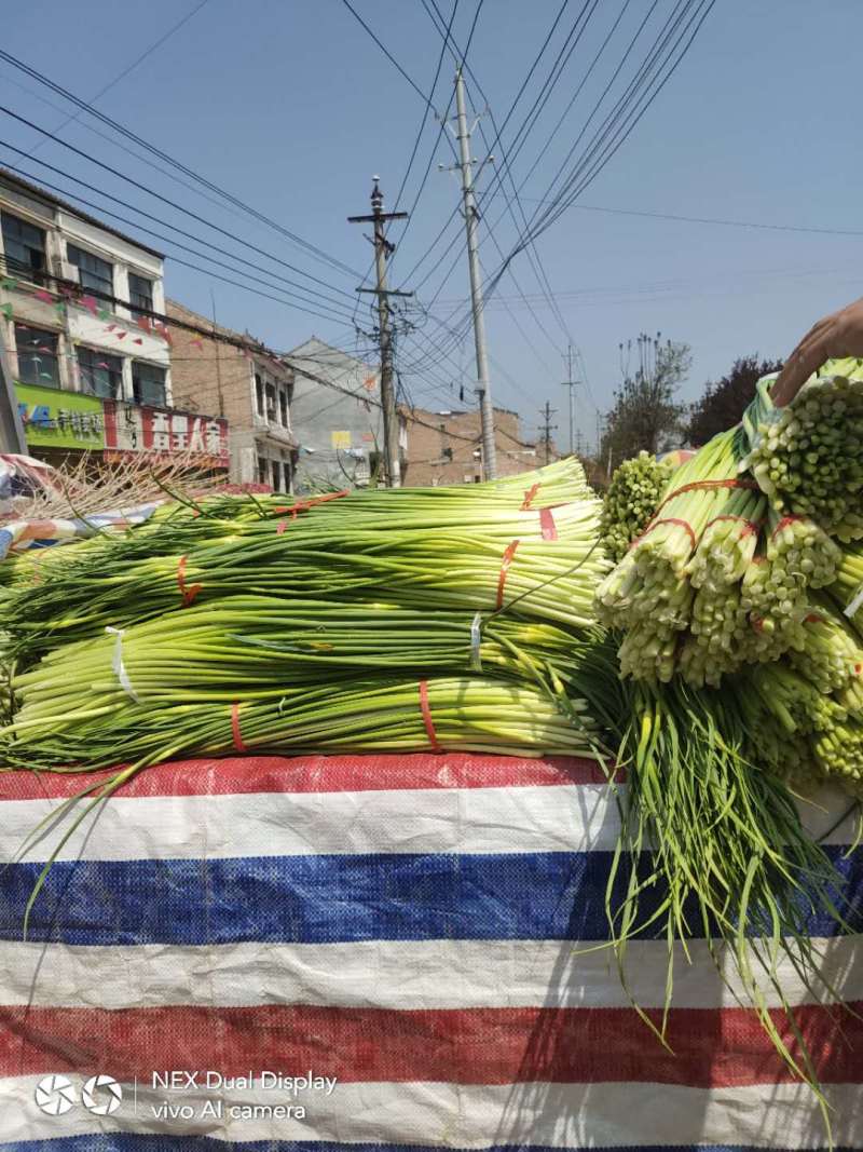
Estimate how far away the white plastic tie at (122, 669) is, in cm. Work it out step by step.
Edges: (113, 626), (128, 697)
Actual span ≈ 17.1 cm
Span in the image = √((128 − 113)² + (697 − 626)²) = 73 px
Focal length ≈ 710 px
Distance from the camera = focal length × actual span / span in the image = 710 × 17.1 / 73 = 166.3 cm
